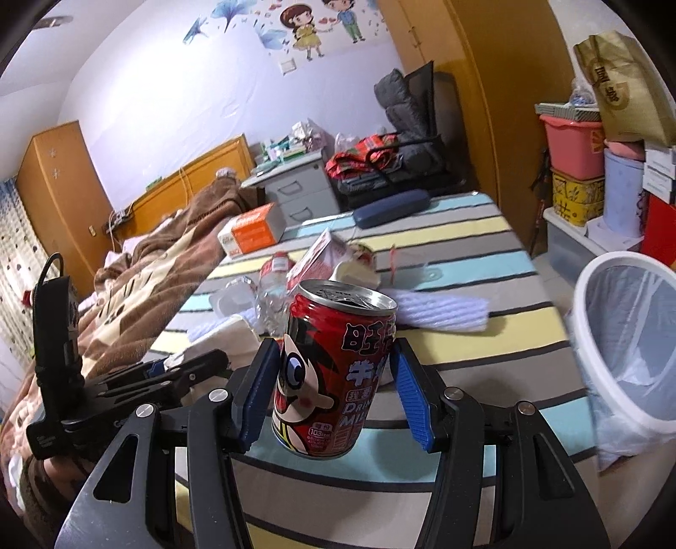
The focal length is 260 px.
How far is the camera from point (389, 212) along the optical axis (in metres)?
0.431

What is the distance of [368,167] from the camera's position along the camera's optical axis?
2.804 feet

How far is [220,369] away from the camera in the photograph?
16.9 centimetres

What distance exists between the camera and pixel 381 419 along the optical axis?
17.7 cm

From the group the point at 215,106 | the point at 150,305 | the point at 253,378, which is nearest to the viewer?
the point at 253,378

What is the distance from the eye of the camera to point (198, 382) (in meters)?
0.152

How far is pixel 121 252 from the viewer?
1.574 m

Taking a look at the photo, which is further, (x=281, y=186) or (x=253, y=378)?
(x=281, y=186)

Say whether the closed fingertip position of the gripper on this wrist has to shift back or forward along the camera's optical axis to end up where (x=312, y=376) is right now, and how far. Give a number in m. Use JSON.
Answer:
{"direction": "back", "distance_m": 0.031}

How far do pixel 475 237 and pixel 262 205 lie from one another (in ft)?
3.219

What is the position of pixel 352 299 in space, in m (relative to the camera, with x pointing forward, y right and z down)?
(0.118, 0.010, 0.009)

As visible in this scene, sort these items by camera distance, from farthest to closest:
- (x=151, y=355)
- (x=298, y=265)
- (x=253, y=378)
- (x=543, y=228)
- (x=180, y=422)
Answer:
(x=543, y=228) → (x=151, y=355) → (x=298, y=265) → (x=253, y=378) → (x=180, y=422)

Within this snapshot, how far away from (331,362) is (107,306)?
3.395 ft

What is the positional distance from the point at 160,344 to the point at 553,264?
128.2cm

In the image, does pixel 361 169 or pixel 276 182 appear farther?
pixel 276 182

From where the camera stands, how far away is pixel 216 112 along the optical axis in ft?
4.186

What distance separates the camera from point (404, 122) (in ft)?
2.746

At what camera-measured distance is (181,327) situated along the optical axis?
39.2cm

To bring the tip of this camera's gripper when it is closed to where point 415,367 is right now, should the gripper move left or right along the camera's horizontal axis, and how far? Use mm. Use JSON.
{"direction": "right", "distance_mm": 30}

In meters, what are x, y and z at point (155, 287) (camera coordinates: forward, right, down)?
(0.723, -0.580, 0.023)

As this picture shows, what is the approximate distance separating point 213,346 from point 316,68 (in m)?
1.587

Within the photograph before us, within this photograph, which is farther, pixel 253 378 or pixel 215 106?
pixel 215 106

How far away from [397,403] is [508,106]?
3.048 ft

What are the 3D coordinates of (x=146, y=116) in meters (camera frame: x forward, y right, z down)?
(1.245, -1.339, -1.191)

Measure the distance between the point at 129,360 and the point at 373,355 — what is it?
60.1 centimetres

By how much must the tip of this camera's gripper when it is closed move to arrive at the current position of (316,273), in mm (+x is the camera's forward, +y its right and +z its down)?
(114, -15, -43)

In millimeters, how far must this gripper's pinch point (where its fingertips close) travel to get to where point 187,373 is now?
101
